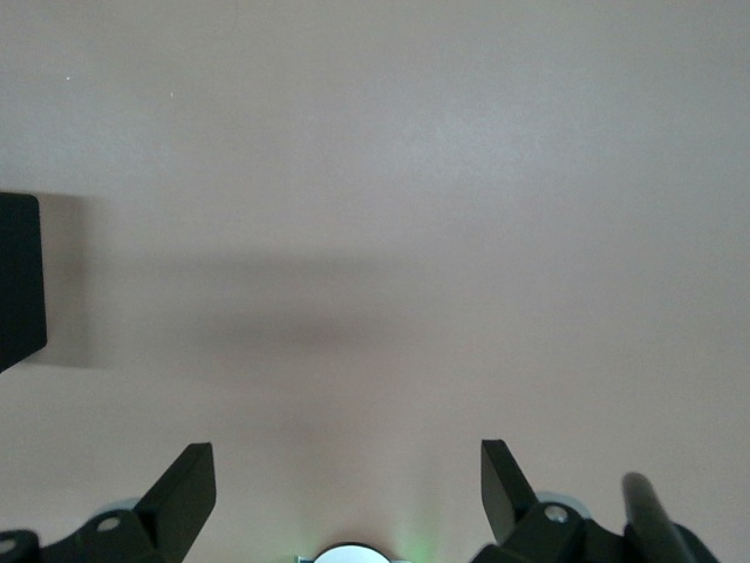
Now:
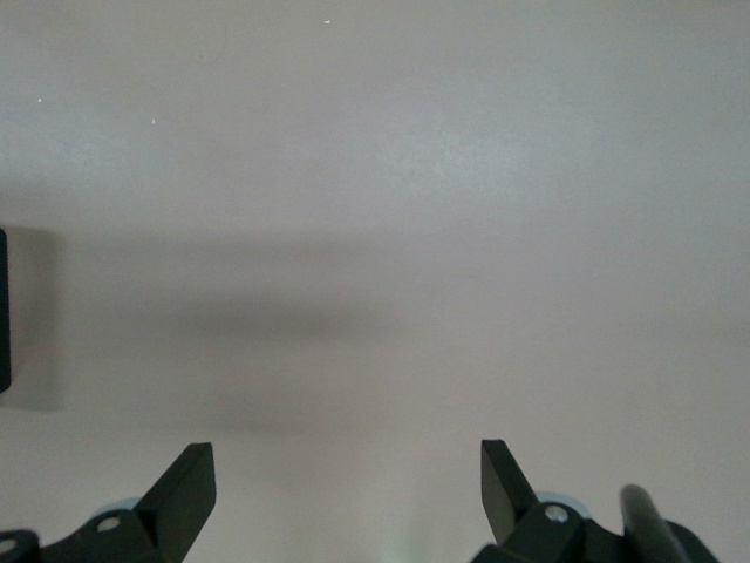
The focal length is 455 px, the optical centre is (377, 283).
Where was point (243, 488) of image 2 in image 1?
[260, 439]
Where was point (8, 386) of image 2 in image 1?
[45, 344]
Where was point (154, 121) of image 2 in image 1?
[172, 94]
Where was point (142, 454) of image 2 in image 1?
[166, 407]
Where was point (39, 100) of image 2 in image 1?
[68, 77]
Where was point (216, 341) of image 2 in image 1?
[232, 300]
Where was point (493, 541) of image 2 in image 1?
on the gripper
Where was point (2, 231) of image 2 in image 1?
[35, 198]
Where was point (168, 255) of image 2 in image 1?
[187, 219]
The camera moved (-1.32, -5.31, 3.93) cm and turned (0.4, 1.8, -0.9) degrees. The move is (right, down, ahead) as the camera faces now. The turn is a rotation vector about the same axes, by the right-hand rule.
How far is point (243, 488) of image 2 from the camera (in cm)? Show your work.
Same point in image 1: (260, 439)
Lens distortion: small
Corrected for the turn = (260, 439) rotated by (-0.4, -1.8, 0.9) degrees = (242, 442)
Disparity in y = 442 - 488 = -46 px
Pixels from centre = 442 - 283 = 159 px
Depth = (focal length * move down - pixels from centre * move ahead) / disparity = (455 * (-5.31) - 159 * 3.93) / (-46) = (-2416.05 - 624.87) / (-46) = -3040.92 / (-46) = 66.1 cm
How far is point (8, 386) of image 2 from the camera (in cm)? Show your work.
Same point in image 1: (45, 344)
Lens distortion: small
Corrected for the turn = (45, 344) rotated by (-0.4, -1.8, 0.9) degrees = (21, 343)
Disparity in y = 343 - 386 = -43 px
Pixels from centre = 343 - 283 = 60 px
Depth = (focal length * move down - pixels from centre * move ahead) / disparity = (455 * (-5.31) - 60 * 3.93) / (-43) = (-2416.05 - 235.8) / (-43) = -2651.85 / (-43) = 61.7 cm
